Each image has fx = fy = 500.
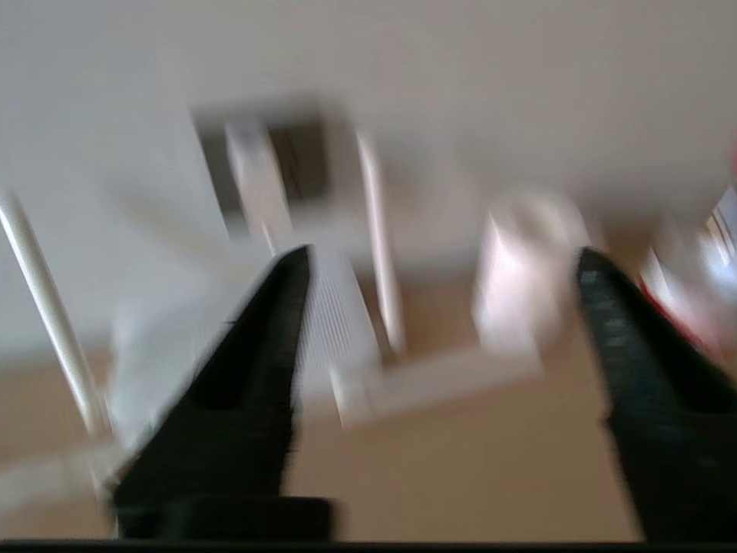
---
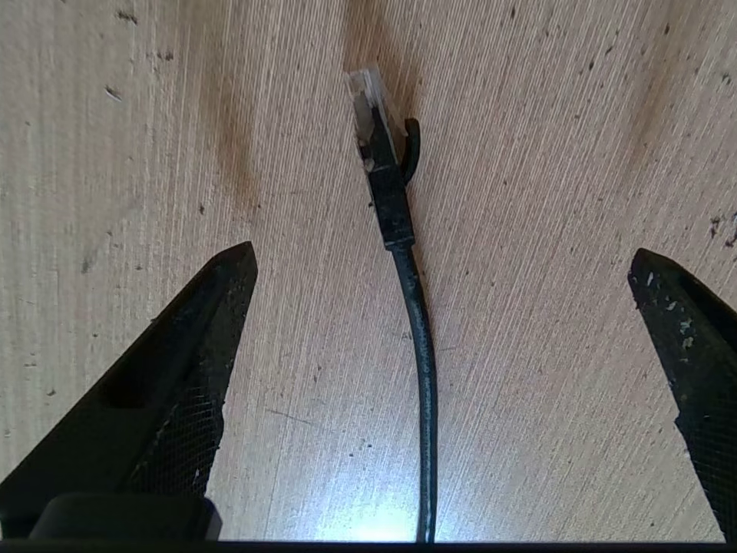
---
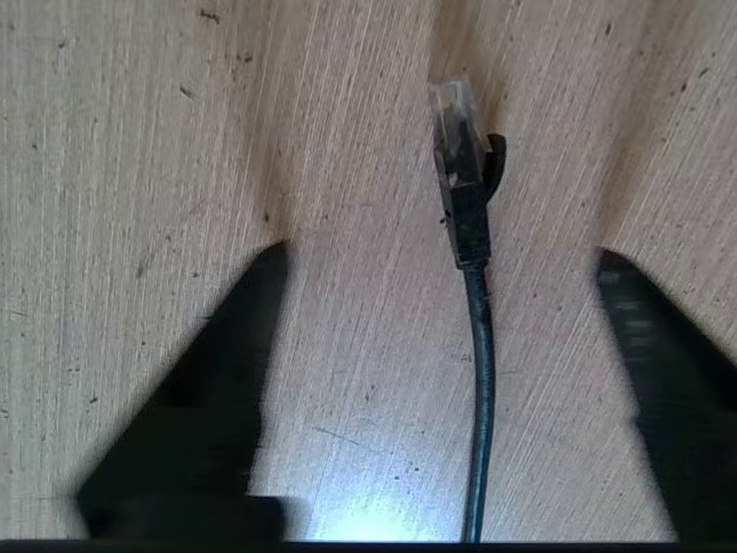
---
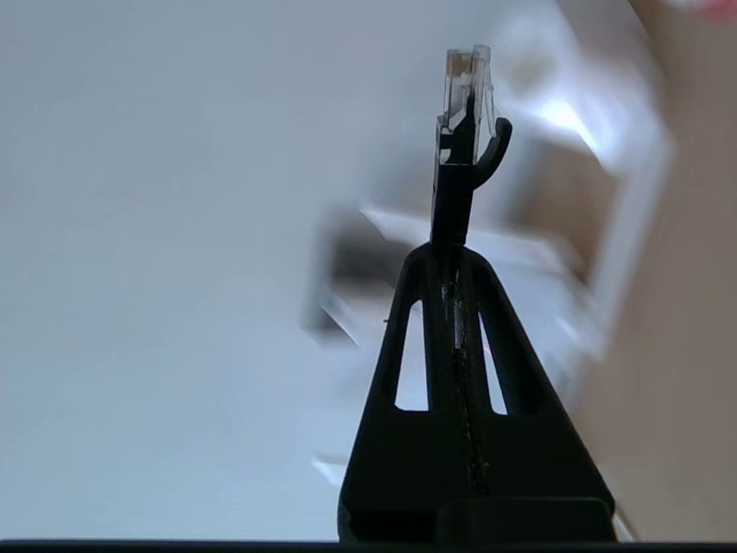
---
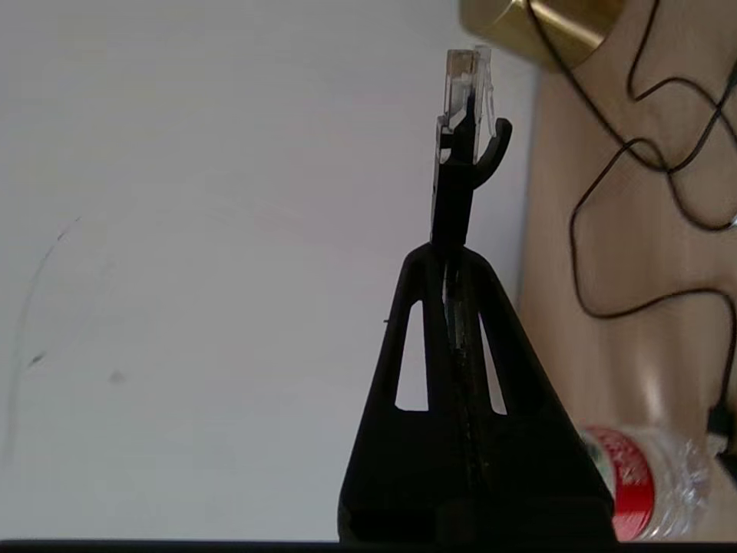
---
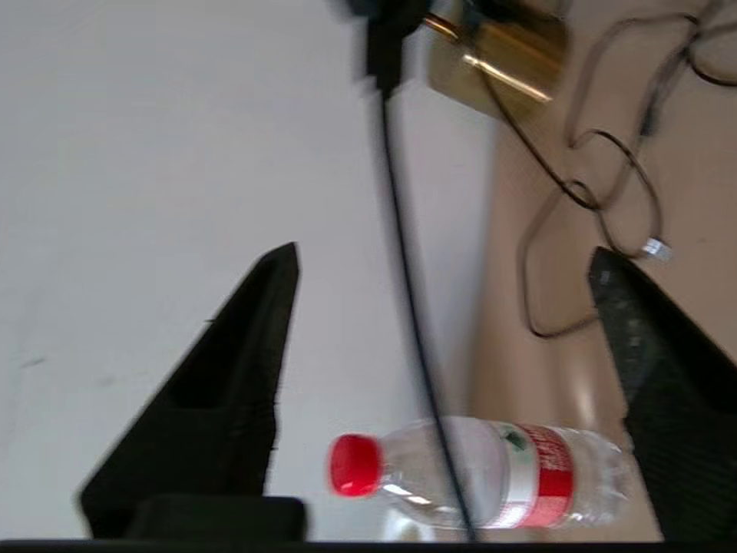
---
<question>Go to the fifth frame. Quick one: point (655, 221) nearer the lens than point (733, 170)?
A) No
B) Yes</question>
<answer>A</answer>
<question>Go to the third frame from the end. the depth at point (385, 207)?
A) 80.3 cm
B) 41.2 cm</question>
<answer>B</answer>
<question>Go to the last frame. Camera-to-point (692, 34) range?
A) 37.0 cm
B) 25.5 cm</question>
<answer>A</answer>
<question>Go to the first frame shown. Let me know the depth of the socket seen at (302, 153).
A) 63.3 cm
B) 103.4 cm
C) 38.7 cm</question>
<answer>C</answer>
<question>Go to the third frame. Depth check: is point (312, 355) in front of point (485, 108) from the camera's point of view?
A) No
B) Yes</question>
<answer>A</answer>
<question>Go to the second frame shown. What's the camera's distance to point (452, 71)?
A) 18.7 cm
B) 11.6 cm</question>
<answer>B</answer>
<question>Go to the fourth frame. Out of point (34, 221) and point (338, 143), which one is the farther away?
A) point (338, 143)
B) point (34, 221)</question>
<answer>A</answer>
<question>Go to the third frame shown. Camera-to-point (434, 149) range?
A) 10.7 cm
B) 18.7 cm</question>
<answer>A</answer>
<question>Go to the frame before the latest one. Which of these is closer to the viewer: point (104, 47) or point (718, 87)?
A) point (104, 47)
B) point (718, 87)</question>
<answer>B</answer>
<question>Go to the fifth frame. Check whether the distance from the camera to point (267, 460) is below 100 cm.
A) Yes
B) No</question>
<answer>A</answer>
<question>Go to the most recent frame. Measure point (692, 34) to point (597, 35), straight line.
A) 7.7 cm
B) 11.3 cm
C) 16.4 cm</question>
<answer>B</answer>
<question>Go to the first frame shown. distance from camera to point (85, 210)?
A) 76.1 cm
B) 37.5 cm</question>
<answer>B</answer>
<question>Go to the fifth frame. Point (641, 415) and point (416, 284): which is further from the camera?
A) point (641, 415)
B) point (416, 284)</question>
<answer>A</answer>
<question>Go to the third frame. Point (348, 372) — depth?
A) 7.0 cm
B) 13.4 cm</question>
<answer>B</answer>
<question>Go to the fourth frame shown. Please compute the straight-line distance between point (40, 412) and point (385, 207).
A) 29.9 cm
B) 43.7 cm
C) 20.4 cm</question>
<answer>A</answer>
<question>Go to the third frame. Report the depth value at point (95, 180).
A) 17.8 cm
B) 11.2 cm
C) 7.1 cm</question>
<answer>B</answer>
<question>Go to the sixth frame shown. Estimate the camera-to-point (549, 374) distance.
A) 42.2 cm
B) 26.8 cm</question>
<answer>A</answer>
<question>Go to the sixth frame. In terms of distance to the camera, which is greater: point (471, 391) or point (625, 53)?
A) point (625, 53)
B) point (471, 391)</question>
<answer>B</answer>
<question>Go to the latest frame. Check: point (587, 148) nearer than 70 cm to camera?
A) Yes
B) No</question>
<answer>A</answer>
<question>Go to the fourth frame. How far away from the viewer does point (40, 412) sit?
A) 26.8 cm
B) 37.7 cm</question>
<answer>B</answer>
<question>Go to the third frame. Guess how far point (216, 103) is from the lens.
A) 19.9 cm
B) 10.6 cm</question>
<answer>B</answer>
